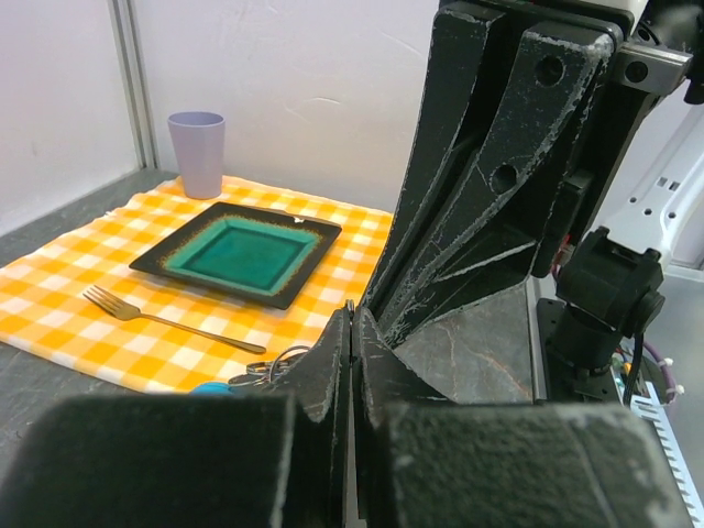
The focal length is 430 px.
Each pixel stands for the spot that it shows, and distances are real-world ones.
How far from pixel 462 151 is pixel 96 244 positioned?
0.579 meters

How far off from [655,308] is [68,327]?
0.572 m

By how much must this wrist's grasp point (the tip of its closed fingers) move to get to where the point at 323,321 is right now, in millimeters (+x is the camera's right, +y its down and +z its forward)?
(-38, 46, 344)

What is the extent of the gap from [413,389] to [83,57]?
820 mm

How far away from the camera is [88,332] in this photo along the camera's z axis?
17.35 inches

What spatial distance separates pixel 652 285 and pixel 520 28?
1.151ft

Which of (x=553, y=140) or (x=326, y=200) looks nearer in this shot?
(x=553, y=140)

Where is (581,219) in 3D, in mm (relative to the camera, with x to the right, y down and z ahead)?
(88, -18, 170)

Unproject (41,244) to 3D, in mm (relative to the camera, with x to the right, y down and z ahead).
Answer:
(-426, -28, 573)

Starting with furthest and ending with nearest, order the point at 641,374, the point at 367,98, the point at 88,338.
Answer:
the point at 367,98, the point at 641,374, the point at 88,338

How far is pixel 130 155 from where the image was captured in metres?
0.819

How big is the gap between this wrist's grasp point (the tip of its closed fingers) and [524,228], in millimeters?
72

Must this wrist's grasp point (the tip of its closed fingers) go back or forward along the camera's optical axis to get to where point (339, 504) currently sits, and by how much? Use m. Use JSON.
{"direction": "back", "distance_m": 0.082}

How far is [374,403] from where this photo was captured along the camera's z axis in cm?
7.4

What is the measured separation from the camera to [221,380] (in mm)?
409

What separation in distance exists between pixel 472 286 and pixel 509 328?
0.383 m

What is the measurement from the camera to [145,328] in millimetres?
457

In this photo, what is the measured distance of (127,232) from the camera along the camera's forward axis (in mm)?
608

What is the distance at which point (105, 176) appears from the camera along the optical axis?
0.760m

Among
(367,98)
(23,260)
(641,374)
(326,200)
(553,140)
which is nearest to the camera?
(553,140)

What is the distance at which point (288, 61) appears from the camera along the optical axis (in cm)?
69.9

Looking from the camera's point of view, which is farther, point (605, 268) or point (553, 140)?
point (605, 268)

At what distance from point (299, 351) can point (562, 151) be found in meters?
0.365

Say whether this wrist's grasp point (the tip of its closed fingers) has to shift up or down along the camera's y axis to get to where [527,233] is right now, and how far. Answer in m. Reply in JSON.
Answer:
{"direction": "up", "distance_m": 0.030}

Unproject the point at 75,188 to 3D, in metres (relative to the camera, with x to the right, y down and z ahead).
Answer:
(-0.467, -0.127, 0.705)

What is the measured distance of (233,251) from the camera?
58.1cm

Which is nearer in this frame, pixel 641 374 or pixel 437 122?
pixel 437 122
